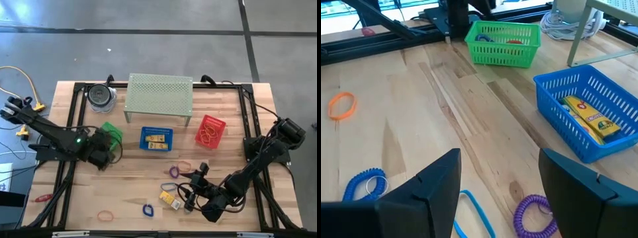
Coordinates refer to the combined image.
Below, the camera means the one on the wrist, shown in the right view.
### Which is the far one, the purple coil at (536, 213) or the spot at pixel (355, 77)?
the spot at pixel (355, 77)

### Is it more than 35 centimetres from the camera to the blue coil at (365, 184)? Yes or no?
no

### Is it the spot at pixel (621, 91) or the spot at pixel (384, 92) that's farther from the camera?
the spot at pixel (384, 92)

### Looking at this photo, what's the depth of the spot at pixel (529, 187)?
approximately 26.6 centimetres

